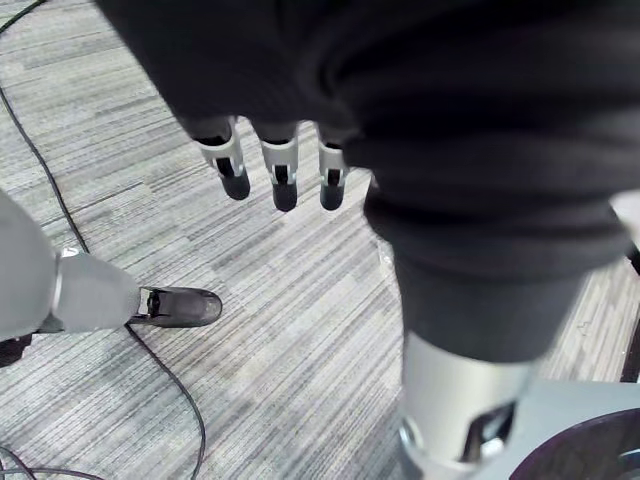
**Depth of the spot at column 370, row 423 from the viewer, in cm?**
58.4 cm

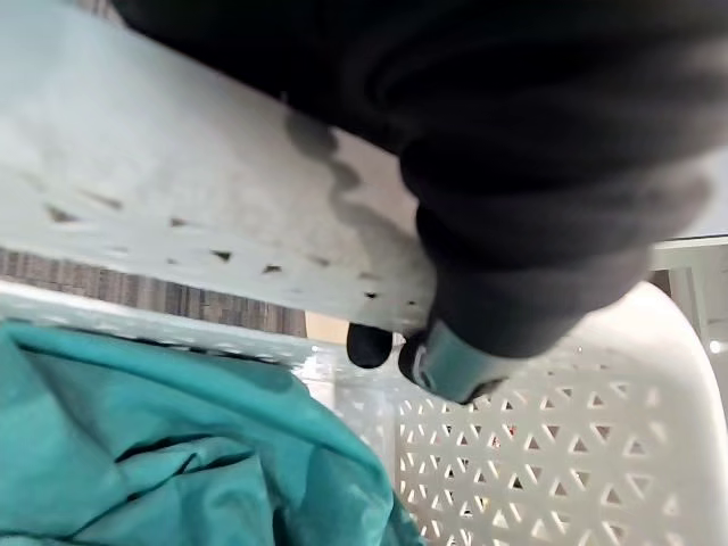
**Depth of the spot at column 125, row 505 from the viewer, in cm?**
13.1 cm

